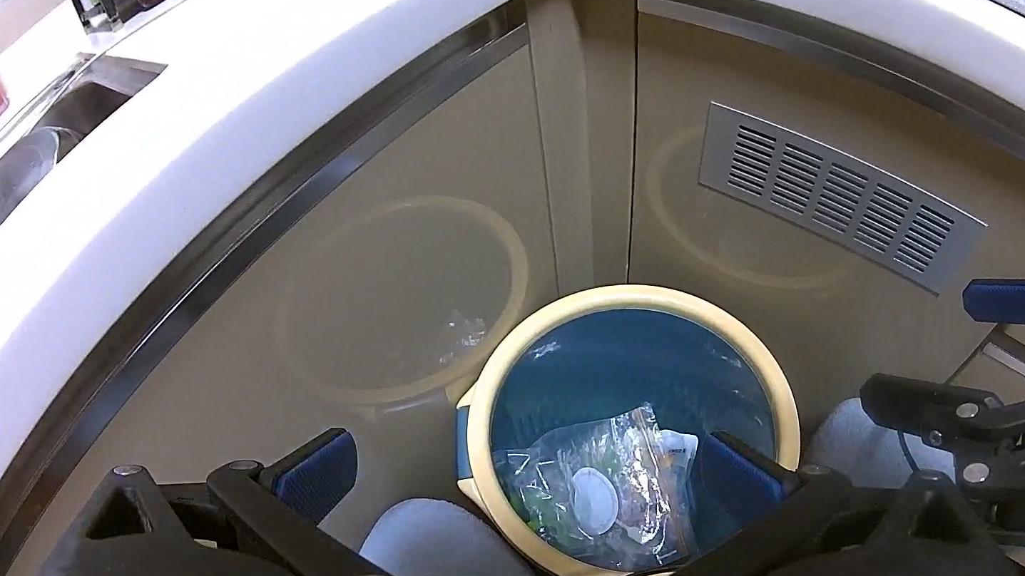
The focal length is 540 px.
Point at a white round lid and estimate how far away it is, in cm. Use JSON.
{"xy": [595, 493], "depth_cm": 58.3}
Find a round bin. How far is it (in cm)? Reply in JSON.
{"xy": [693, 307], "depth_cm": 50.6}
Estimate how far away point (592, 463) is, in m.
0.605
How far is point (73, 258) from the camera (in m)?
0.141
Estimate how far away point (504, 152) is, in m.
0.372
